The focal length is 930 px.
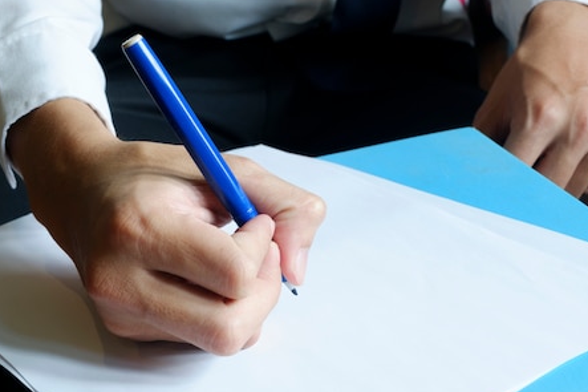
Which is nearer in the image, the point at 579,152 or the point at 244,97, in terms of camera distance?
the point at 579,152

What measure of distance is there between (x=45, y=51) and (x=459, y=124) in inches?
16.0

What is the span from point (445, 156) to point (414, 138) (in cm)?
4

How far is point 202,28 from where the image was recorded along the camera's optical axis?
921 mm

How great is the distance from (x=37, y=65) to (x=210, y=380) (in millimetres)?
277

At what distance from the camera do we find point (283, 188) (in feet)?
1.56

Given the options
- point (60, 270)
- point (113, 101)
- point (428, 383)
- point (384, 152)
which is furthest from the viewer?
point (113, 101)

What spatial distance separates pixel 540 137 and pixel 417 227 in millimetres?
200

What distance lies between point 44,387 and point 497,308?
221 mm

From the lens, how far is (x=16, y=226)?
22.2 inches

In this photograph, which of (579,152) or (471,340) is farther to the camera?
(579,152)

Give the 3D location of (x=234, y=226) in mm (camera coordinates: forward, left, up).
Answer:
(544, 35, -18)

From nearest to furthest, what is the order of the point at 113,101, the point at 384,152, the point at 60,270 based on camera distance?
the point at 60,270, the point at 384,152, the point at 113,101

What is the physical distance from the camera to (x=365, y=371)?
422 millimetres

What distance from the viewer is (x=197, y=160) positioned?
0.45 meters

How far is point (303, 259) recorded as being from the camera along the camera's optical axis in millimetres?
461

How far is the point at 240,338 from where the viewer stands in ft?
1.37

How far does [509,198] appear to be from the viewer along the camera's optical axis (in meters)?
0.58

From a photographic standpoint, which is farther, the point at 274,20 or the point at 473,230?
the point at 274,20

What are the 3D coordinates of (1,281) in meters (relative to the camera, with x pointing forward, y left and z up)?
(0.50, 0.16, -0.05)

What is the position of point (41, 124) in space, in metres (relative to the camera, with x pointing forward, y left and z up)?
(0.57, 0.16, 0.04)

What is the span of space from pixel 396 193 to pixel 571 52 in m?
0.25

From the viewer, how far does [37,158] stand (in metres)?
0.54
